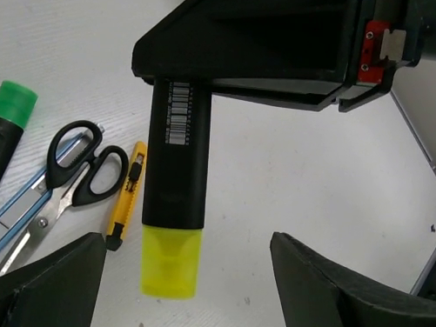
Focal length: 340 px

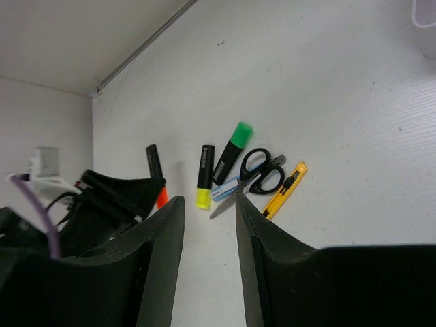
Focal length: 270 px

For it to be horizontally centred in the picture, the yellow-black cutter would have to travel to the left.
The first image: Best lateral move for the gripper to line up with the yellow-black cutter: left.
